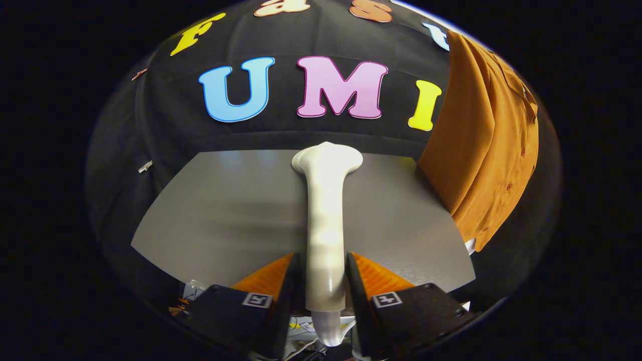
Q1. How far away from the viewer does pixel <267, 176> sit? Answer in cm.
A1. 27.6 centimeters.

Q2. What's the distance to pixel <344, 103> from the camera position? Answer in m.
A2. 0.588 meters.

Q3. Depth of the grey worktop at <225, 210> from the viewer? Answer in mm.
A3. 215 millimeters.

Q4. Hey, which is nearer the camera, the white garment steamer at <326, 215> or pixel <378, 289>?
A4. Pixel <378, 289>.

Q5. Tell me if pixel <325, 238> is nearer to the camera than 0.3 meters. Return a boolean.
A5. True

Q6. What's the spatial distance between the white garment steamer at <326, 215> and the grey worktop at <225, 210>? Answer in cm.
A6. 15.7 centimeters.

